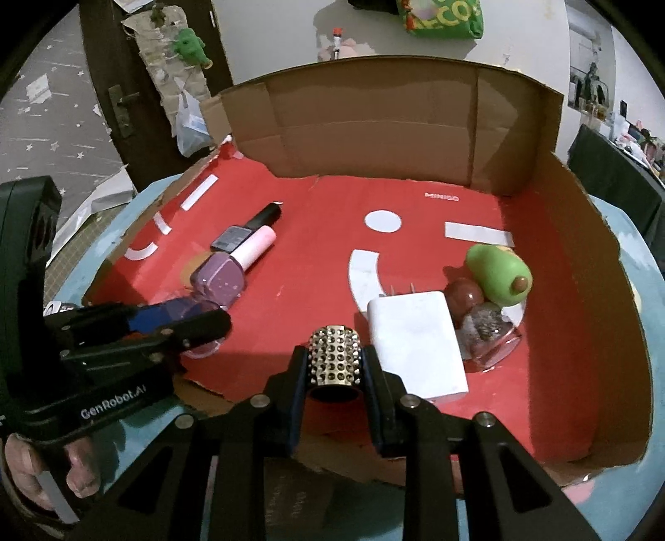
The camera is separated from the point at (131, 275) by 0.181 m.
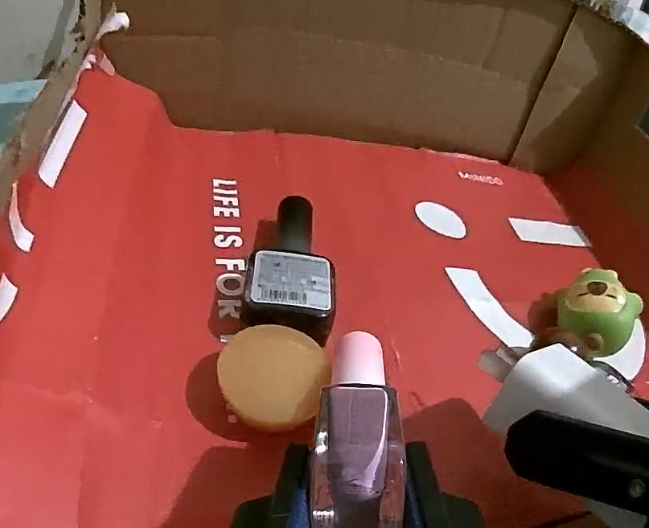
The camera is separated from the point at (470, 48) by 0.285 m.
